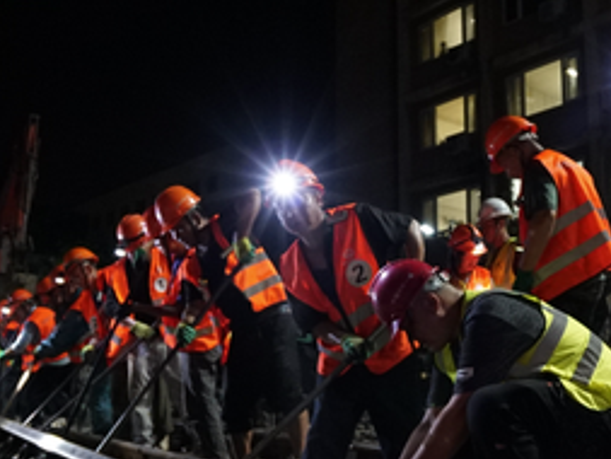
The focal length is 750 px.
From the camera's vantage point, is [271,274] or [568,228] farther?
[271,274]

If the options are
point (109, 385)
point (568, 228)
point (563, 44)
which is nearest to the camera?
point (568, 228)

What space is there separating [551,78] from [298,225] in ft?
55.4

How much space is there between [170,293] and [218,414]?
4.41ft

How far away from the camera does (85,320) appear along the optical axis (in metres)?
9.29

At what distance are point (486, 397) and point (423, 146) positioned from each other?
20482 millimetres

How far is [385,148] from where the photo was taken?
2373 centimetres

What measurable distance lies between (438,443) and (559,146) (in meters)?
17.2

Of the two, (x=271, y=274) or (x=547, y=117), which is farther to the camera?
(x=547, y=117)

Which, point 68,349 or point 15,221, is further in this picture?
point 15,221

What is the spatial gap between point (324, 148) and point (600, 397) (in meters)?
25.0

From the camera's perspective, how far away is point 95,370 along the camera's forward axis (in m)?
7.72

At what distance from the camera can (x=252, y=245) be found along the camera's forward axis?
585 centimetres

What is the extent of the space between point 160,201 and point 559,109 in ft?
47.5

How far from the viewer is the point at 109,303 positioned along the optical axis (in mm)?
8225

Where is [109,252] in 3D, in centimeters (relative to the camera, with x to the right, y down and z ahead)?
(-944, 120, 3732)

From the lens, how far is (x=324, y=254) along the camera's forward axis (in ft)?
14.3

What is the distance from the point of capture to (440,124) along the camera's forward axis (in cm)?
2250

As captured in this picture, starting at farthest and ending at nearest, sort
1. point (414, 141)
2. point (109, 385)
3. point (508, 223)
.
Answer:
point (414, 141)
point (109, 385)
point (508, 223)

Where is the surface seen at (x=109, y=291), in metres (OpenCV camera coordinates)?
(-2.30, 0.75, 9.07)

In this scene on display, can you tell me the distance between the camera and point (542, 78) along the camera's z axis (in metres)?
19.8

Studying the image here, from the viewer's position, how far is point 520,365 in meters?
2.73

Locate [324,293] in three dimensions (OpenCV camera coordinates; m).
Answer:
(0.12, 0.37, 4.25)
